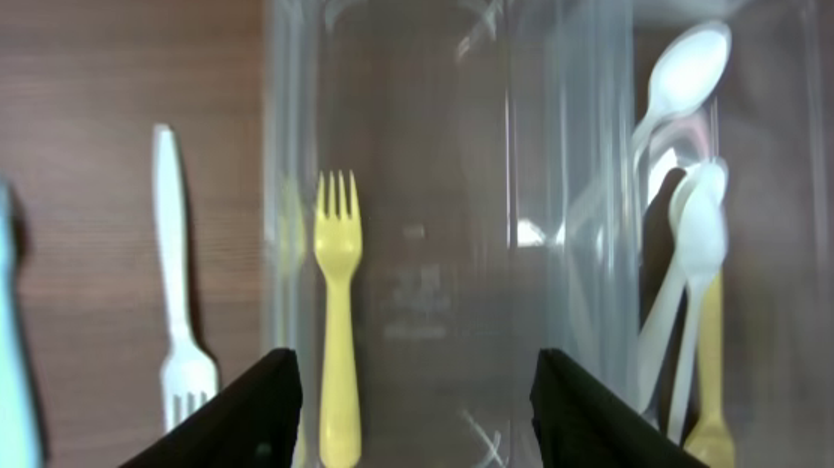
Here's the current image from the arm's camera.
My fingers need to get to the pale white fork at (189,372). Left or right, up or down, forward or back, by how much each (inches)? Left by 4.9 in, down by 4.9 in, forward by 4.7 in.
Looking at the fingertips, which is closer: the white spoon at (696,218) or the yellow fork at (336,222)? The yellow fork.
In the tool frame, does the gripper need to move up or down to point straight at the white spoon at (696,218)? Down.
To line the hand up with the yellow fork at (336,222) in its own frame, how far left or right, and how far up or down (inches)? Left by 1.8 in, down by 2.2 in.
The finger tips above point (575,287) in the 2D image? No.
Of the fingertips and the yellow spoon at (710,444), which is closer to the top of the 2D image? The fingertips.
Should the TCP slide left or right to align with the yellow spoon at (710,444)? Right.
